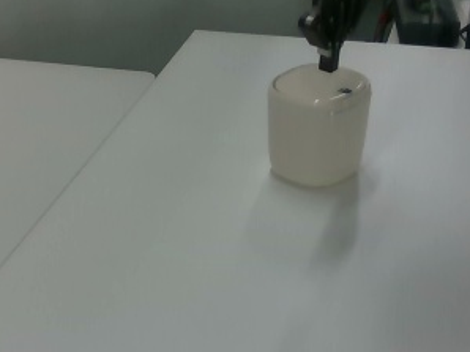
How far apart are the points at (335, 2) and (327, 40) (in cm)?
4.8
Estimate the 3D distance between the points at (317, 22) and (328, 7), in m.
0.025
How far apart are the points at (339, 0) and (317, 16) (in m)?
0.035
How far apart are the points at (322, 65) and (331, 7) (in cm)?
9.2
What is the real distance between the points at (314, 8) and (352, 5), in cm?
5.9
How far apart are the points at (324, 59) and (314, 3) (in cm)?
8.9
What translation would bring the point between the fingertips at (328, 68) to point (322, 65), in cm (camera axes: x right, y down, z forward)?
-1.1, -0.1, -1.4
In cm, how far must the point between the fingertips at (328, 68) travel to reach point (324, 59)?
2.6
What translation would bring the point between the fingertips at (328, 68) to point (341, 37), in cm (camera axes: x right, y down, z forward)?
0.9, -3.2, -3.7
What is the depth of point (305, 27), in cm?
119.5
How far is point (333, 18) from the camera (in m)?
1.207
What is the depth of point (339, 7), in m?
1.192
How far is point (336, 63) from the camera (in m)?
1.268
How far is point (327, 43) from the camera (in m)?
1.221
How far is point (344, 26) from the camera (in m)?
1.231
